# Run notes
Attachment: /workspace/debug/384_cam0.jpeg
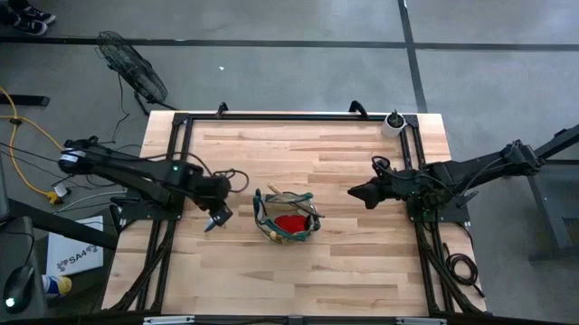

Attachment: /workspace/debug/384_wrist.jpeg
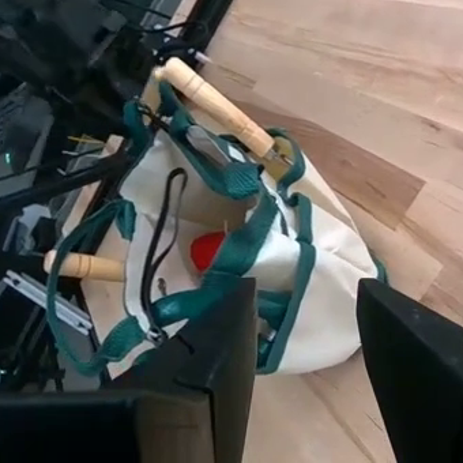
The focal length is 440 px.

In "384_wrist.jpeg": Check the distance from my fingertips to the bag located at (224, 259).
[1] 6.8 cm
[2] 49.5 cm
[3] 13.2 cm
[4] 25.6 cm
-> 3
